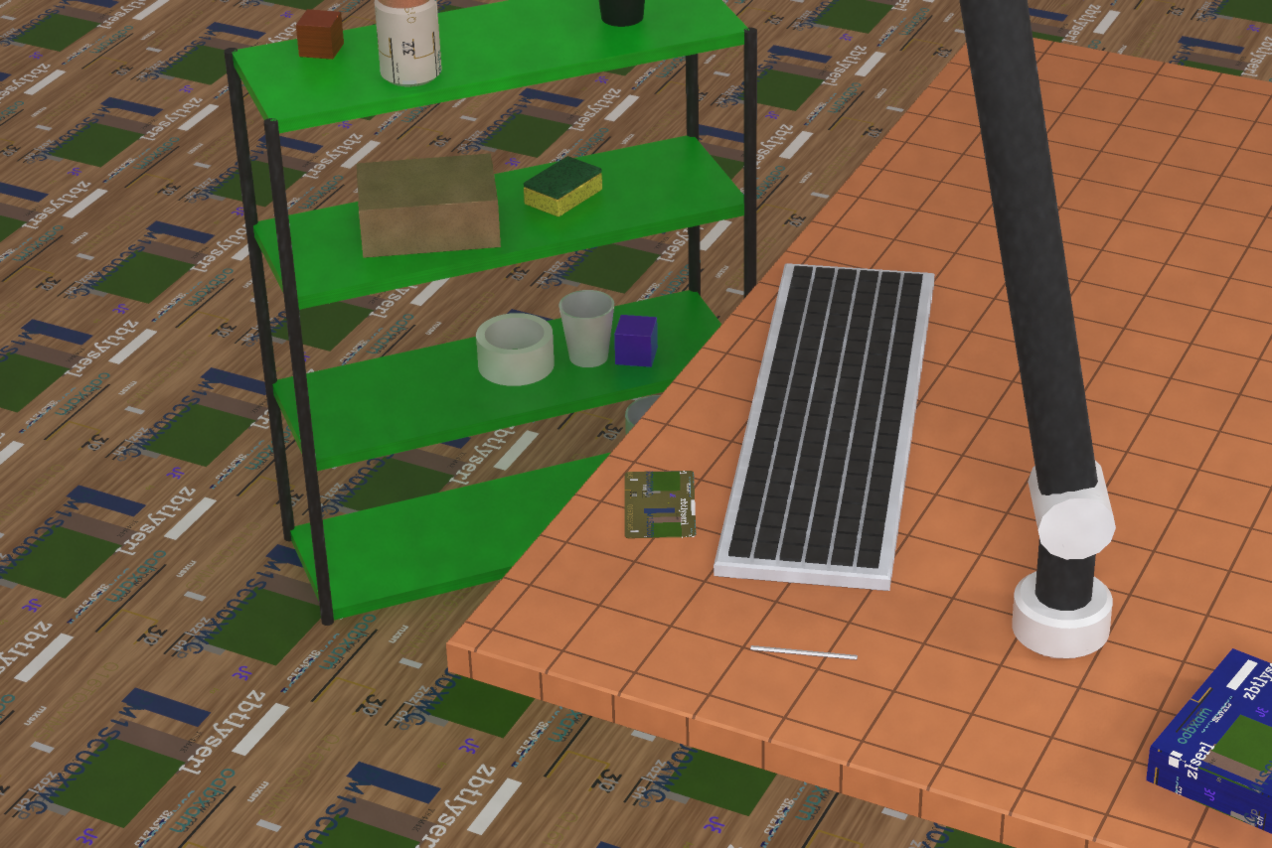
farther from camera: the surface at column 452, row 209 or the surface at column 879, row 434? -> It would be the surface at column 452, row 209.
Distance of the surface at column 901, row 309 from the lens, in centimetres? -> Around 223 cm.
Give the 3D distance separating the card located at column 660, row 504 and the surface at column 832, row 424. [centimetres] -> I get 16 cm.
Depth of the keyboard located at column 829, row 430 from the viewer, in centimetres? -> I'd say 209 cm.
Distance from the surface at column 452, row 209 to the keyboard located at column 829, row 430, in centimetres? -> Close to 116 cm.
